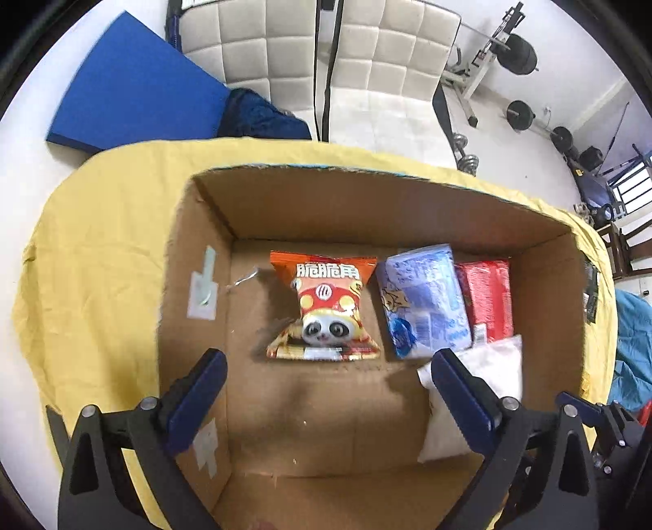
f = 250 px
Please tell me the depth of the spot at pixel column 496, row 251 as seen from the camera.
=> About 23.4 centimetres.
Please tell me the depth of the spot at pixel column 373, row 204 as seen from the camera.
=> About 16.6 centimetres.
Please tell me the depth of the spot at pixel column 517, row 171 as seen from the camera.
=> About 128.6 centimetres.
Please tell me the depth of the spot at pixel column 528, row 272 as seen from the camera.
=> About 22.1 centimetres.
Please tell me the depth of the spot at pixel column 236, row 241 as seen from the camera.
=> About 22.2 centimetres.
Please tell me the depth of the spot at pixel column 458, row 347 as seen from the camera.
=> About 19.1 centimetres.
